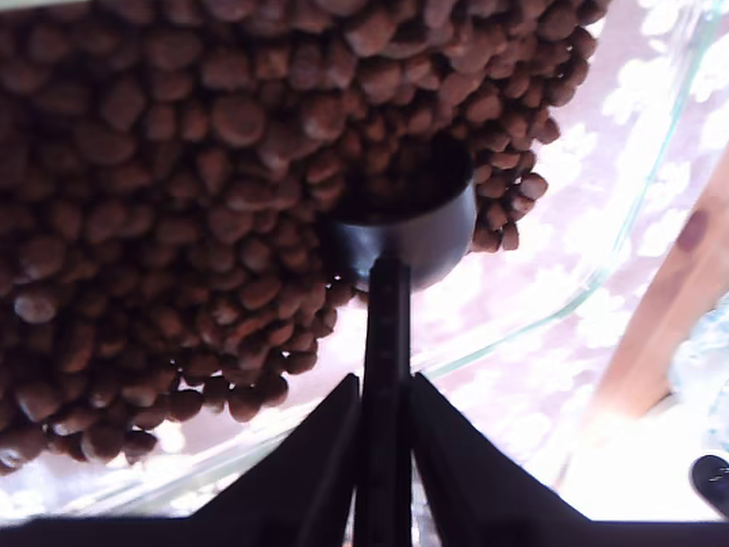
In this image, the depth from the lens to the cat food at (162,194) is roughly 4.9 in.
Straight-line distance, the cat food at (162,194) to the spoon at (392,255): 2.1 in.
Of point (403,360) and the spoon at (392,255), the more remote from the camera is the spoon at (392,255).
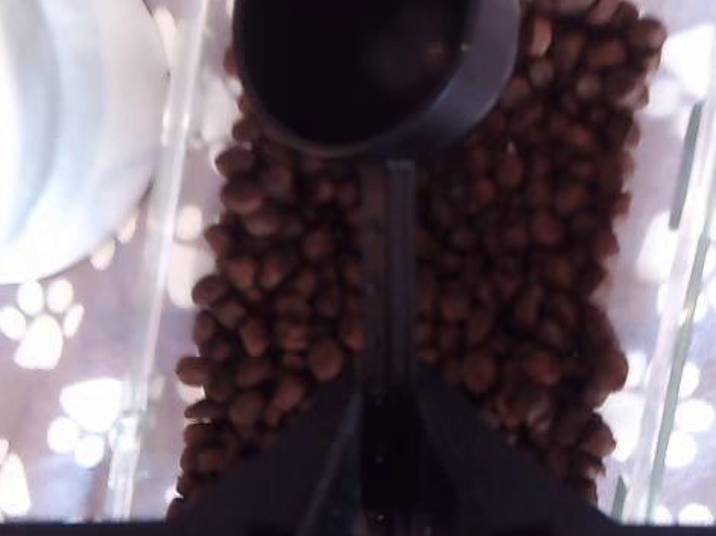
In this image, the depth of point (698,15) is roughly 7.4 in.
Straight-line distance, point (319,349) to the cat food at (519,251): 2.2 in.
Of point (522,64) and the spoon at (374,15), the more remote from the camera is point (522,64).
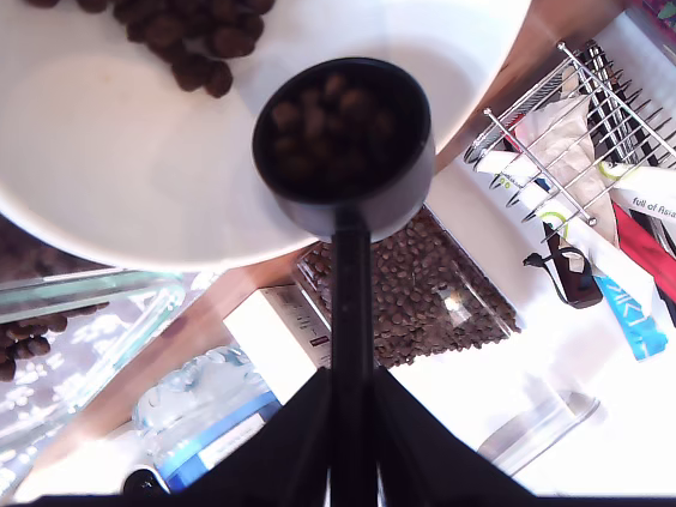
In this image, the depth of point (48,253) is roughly 6.5 in.
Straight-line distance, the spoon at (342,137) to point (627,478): 22.2 in.
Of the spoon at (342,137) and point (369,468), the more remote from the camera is the spoon at (342,137).
